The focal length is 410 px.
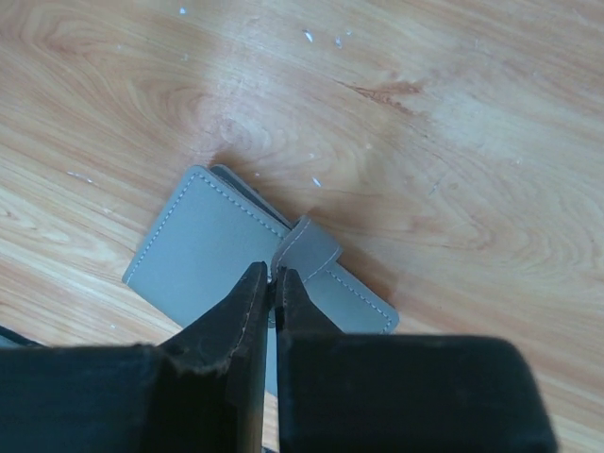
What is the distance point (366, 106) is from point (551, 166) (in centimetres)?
7.0

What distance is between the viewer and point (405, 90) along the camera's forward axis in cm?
14.6

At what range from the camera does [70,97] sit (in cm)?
17.0

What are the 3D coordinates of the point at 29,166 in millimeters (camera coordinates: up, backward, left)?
(29, -188, 130)

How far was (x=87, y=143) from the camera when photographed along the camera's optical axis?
0.18m

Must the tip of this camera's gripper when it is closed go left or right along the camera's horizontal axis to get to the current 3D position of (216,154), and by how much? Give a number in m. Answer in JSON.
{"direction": "left", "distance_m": 0.026}

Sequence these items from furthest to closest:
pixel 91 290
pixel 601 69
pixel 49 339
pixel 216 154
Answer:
pixel 49 339 > pixel 91 290 > pixel 216 154 > pixel 601 69

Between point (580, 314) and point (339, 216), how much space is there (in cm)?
10.7

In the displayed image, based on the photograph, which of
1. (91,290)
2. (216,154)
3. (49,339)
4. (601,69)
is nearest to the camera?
(601,69)

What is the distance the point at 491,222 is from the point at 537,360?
0.07m

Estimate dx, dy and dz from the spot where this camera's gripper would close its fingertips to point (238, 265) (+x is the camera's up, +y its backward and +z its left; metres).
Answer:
(0.001, -0.020, 0.016)

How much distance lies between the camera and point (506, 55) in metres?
0.14

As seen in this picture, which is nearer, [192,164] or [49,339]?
[192,164]

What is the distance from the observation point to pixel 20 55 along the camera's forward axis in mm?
167

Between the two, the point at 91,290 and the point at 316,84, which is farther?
the point at 91,290

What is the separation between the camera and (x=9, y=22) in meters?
0.16

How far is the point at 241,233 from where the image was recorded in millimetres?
164

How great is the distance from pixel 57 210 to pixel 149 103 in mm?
78

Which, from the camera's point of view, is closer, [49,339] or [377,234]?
[377,234]

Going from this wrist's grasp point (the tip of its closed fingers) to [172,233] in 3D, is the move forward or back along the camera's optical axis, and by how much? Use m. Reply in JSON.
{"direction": "forward", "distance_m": 0.022}

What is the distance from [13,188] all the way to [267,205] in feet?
0.43

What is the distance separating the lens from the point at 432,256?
0.17 metres

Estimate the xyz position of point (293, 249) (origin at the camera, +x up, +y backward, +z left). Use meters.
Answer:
(-0.009, -0.155, 0.004)

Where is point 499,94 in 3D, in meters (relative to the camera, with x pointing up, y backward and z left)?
(0.046, -0.142, -0.069)

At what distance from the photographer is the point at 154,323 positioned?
21.2 cm

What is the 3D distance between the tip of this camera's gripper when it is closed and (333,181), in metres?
0.04
